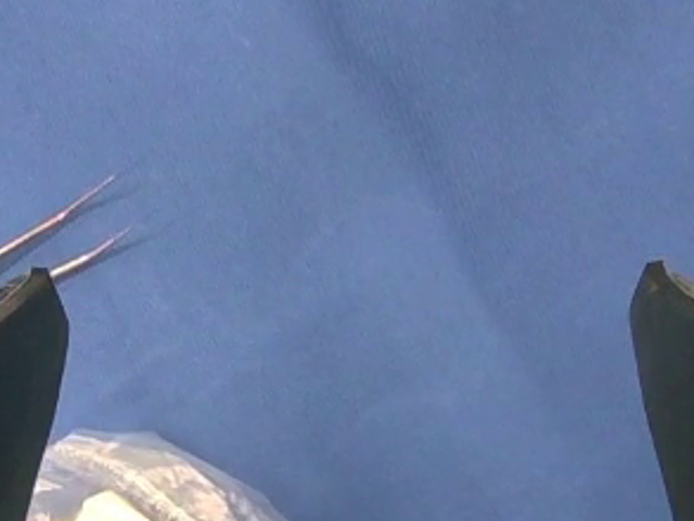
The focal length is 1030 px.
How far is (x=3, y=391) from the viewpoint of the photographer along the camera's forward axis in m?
0.125

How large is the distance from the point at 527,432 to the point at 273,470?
0.182 feet

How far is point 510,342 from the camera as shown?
226 mm

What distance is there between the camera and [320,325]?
0.741 feet

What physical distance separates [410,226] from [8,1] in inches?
4.08

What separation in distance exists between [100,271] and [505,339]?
3.54 inches

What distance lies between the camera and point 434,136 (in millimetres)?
226

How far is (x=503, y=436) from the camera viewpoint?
0.225 m

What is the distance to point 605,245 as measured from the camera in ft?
0.741

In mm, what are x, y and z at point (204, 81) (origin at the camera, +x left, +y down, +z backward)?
(32, -40, -226)

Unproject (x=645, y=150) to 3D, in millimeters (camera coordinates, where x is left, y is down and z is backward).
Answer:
(-66, -25, -226)

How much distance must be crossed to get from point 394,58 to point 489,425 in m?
0.083

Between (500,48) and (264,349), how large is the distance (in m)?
0.085

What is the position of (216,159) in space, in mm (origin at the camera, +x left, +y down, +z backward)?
(29, -23, -226)

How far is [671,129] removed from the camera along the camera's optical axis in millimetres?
226

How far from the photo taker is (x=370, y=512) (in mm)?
226

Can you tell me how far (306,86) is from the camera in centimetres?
22.6

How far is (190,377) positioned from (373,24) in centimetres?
8.8
